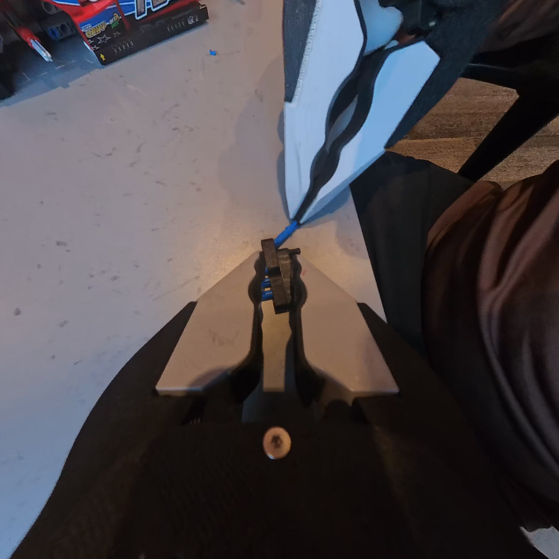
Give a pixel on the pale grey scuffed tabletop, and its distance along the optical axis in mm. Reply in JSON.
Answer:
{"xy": [127, 187], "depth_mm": 155}

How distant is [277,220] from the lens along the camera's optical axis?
163mm

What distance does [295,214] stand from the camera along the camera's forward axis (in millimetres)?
158

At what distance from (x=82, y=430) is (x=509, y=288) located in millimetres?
259

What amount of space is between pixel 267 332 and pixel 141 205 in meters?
0.116

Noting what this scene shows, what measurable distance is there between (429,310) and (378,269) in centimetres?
6.7

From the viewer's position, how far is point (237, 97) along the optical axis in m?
0.184

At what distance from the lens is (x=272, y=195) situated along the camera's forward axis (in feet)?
0.548

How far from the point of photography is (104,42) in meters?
0.167

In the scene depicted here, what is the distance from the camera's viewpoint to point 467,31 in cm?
10.4

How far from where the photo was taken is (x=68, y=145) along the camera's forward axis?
156mm

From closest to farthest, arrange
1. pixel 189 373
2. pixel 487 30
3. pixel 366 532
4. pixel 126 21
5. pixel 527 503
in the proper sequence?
1. pixel 366 532
2. pixel 189 373
3. pixel 487 30
4. pixel 126 21
5. pixel 527 503

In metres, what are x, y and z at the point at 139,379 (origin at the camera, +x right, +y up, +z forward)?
(-0.039, -0.028, 0.066)

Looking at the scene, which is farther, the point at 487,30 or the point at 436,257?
the point at 436,257

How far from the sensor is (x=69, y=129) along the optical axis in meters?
0.159

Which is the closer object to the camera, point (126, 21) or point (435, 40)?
point (435, 40)

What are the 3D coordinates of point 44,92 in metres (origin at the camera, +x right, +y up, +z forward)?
(-0.163, 0.130, 0.163)

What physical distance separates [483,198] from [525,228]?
141mm
